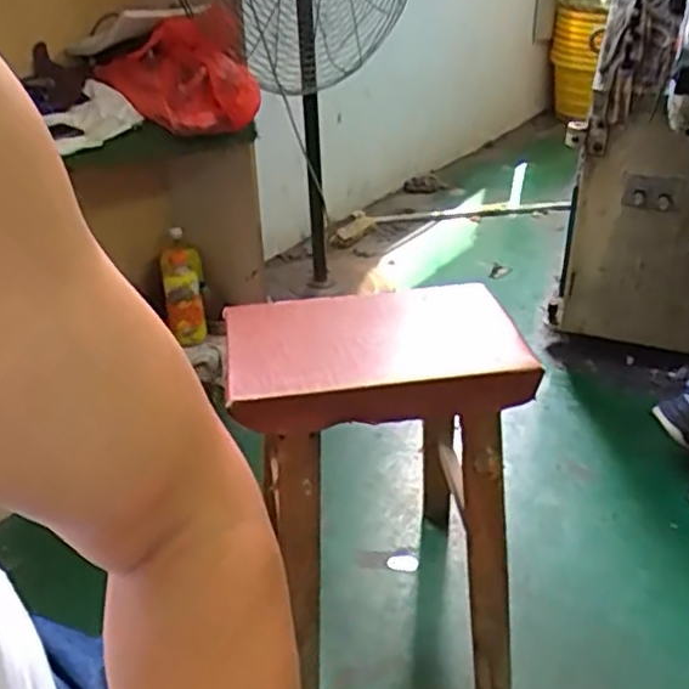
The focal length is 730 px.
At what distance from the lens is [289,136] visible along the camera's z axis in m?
1.962

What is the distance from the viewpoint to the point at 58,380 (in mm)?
250

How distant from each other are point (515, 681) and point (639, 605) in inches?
10.82

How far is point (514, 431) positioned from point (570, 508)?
0.253m

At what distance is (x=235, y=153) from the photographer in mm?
1602

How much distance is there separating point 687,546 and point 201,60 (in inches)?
49.72

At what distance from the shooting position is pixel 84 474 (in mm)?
268

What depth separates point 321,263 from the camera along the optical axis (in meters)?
2.083

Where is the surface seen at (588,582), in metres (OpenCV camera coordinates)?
(0.409, 0.398, 1.221)

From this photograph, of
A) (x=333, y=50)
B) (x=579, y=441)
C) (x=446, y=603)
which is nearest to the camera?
(x=446, y=603)

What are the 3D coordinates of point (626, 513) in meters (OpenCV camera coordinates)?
(0.521, 0.312, 1.344)

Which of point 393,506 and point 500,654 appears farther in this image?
point 393,506

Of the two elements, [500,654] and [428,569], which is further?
[428,569]

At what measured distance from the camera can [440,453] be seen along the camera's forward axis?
116.2cm

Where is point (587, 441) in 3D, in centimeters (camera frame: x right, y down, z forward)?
(50.8, 20.3, 152.0)

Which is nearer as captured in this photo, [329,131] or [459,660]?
[459,660]

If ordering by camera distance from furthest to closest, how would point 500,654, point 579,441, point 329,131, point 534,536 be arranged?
point 329,131, point 579,441, point 534,536, point 500,654

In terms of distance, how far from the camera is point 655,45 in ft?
5.763

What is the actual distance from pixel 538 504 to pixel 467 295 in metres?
0.518

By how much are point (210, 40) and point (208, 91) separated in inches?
4.20

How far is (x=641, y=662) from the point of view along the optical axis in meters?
1.099

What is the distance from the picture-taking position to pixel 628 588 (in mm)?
1213

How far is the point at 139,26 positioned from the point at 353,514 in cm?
103.2
